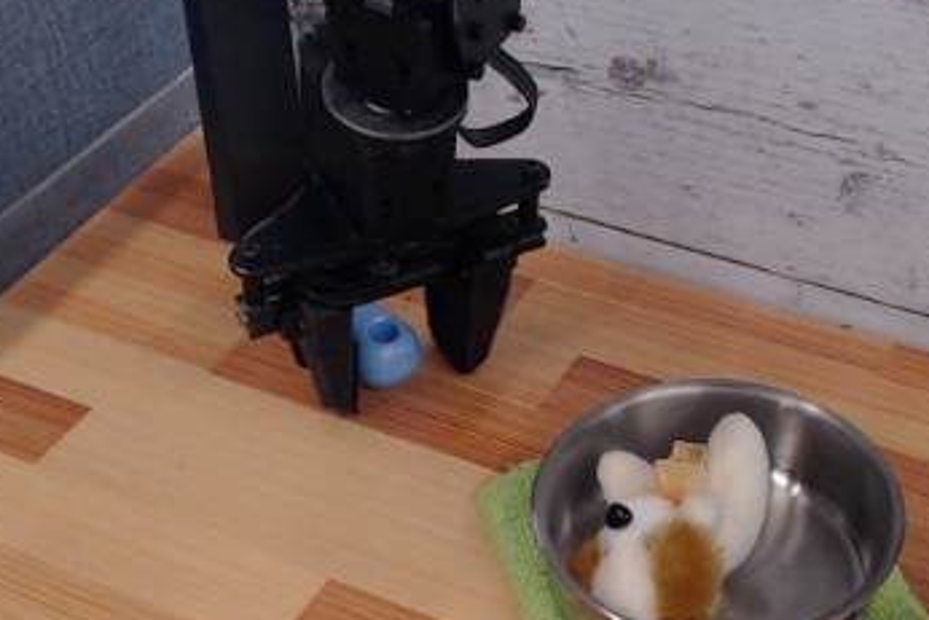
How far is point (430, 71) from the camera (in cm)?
42.6
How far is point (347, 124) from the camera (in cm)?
43.7
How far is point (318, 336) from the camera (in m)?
0.482
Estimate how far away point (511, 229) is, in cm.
50.7
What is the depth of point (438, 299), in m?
0.531
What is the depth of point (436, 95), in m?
0.436
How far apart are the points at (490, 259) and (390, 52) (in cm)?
8.6
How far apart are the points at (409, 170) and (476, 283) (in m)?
0.053
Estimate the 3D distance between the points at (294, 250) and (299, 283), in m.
0.011
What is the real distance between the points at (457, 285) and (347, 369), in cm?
4.5
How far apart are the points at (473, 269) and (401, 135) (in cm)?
6.9
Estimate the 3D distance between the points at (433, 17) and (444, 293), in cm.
12.4
